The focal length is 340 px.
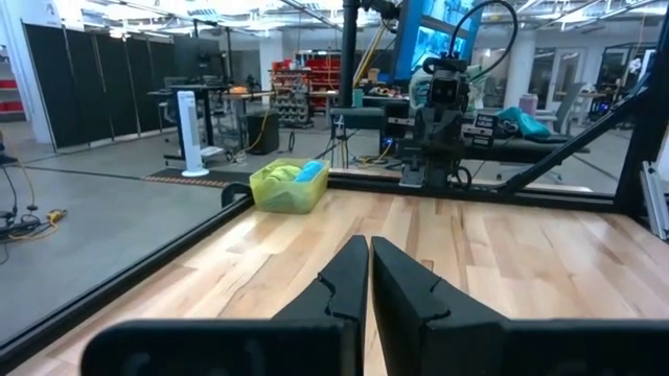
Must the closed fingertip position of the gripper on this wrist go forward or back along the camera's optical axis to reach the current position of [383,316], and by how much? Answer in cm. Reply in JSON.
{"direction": "back", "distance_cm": 2.4}

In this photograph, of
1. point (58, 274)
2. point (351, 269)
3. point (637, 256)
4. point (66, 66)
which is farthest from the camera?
point (66, 66)

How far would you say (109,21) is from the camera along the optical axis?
413.6cm

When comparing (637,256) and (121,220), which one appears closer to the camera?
(637,256)

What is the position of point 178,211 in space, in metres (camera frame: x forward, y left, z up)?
(2.467, 1.165, -0.147)

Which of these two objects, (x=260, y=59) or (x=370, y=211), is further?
(x=260, y=59)

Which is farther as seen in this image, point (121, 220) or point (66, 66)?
point (66, 66)

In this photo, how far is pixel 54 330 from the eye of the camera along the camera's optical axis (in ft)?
1.02

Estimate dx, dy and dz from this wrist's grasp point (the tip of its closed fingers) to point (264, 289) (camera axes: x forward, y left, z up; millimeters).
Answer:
(252, 88, -86)

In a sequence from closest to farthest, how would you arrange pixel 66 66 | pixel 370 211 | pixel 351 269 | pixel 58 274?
pixel 351 269 → pixel 370 211 → pixel 58 274 → pixel 66 66

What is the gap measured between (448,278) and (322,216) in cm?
21.9

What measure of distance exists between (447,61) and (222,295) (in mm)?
461

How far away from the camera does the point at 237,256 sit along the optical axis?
16.83 inches

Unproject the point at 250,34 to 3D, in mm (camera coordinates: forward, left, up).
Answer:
(4147, 1073, 1927)

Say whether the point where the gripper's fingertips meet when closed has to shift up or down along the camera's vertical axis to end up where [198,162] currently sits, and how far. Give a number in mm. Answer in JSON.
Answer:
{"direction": "up", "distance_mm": 307}

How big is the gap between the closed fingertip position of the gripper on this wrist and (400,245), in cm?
33.0

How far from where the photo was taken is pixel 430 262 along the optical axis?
0.39 m

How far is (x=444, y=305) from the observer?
6.3cm

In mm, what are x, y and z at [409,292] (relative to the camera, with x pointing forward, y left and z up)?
(68, -14, -21)

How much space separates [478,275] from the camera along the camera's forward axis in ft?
1.19

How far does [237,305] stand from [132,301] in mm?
118

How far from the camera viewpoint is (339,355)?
35 millimetres

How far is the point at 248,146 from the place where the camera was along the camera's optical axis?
3.74m

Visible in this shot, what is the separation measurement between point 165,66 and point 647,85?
4.84m

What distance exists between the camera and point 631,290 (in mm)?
330

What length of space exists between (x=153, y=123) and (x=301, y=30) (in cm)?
223.3

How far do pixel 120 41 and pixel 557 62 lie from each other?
4802 millimetres
